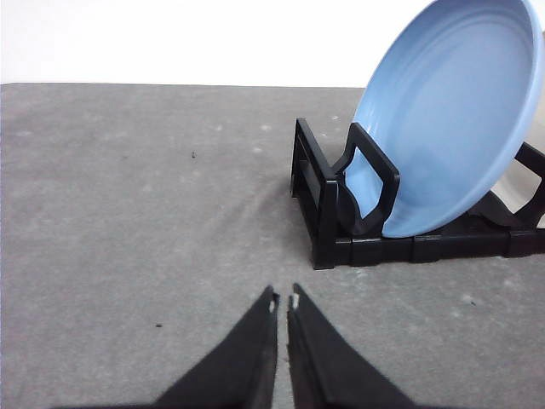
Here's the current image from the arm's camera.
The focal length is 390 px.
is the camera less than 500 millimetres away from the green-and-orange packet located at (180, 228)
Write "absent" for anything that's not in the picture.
absent

The blue plate located at (451, 112) is how far from the camera? (in millimetres) Roughly is fine. Number only. Write "absent" for anything that's not in the picture.
304

In this picture, how far from the camera is pixel (378, 151)? (in millimetres) Roughly is fine. Number only.
309

